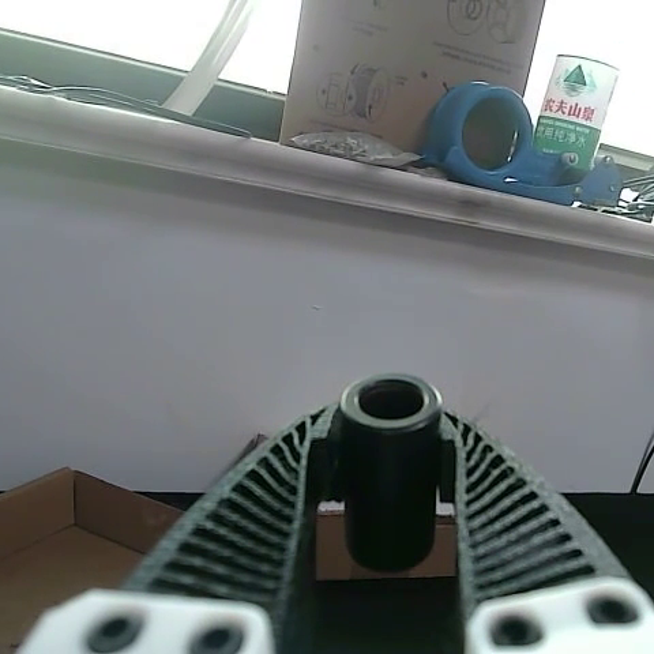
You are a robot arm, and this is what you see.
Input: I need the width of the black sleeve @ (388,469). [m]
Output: It measures about 0.022 meters.
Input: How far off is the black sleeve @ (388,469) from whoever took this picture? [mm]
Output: It's roughly 121 millimeters from the lens.
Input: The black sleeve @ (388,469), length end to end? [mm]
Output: It measures roughly 42 millimeters.
